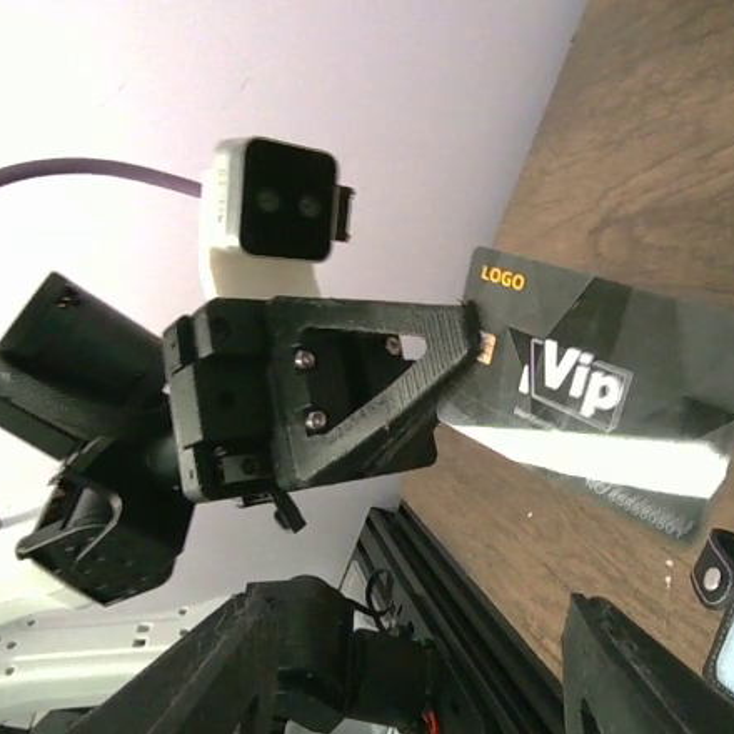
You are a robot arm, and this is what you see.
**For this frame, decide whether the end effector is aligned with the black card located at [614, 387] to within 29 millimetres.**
no

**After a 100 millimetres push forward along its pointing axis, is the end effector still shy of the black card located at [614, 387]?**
no

